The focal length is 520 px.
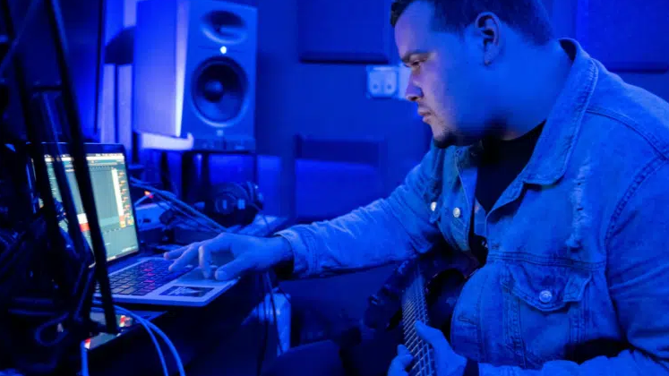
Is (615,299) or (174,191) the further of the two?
(174,191)

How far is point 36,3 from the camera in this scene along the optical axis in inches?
16.8

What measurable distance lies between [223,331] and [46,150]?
933 mm

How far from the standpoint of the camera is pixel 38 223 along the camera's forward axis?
0.51 metres

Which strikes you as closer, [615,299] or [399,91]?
[615,299]

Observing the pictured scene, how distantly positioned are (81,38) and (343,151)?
128 cm

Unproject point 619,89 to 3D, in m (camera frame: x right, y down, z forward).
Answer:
(0.51, -0.18, 0.94)

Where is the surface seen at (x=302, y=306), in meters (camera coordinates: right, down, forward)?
(-0.15, 0.55, 2.40)

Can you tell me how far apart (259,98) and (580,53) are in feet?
5.28

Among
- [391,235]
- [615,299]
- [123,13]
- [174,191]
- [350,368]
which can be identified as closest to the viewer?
[615,299]

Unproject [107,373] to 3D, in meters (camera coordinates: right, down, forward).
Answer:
(-0.36, 0.30, 0.83)

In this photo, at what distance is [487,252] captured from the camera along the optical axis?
3.56ft

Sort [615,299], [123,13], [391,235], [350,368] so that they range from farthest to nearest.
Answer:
[123,13] → [391,235] → [350,368] → [615,299]

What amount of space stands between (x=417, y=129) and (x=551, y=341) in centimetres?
161

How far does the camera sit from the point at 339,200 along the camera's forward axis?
94.7 inches

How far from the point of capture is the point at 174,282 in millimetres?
1017

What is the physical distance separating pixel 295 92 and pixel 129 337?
5.67 ft

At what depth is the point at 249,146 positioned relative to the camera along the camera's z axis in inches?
77.1

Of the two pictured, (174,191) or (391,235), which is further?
(174,191)

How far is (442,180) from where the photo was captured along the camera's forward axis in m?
1.29

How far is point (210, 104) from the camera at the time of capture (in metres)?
1.97

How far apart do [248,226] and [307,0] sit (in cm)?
118

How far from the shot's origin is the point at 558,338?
0.86 metres
